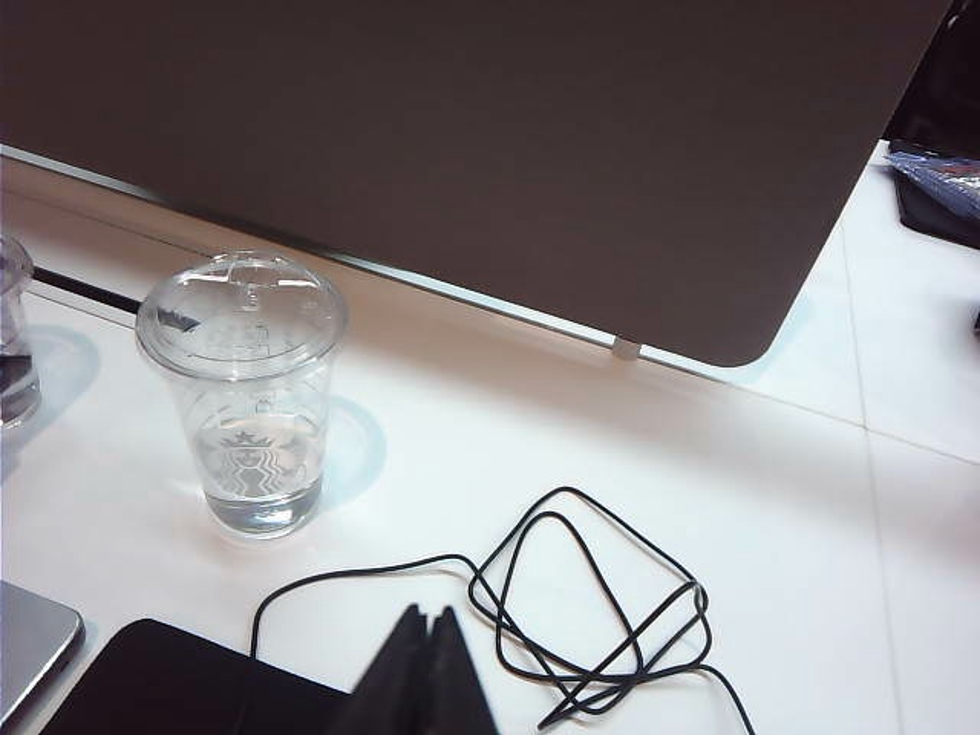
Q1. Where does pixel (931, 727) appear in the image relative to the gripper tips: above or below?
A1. Below.

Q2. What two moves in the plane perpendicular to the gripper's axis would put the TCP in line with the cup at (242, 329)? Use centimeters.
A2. 11.7 centimeters to the left, 7.7 centimeters down.

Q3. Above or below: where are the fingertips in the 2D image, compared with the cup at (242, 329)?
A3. Below.

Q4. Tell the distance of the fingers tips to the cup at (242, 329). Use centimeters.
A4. Around 26.6 centimeters.

